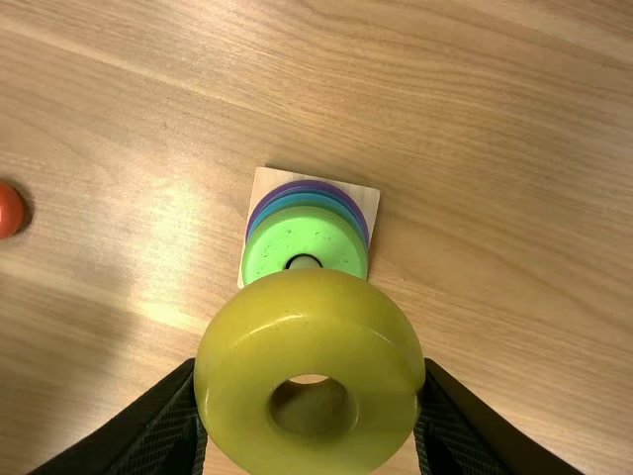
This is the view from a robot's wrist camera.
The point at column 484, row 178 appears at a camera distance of 27.0 cm.
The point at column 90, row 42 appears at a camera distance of 25.5 cm.
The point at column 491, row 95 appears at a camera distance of 26.0 cm.
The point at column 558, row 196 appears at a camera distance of 27.1 cm.
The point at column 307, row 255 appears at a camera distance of 15.9 cm.
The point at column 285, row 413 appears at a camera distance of 8.5 cm.
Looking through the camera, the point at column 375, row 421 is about 7.9 cm away.
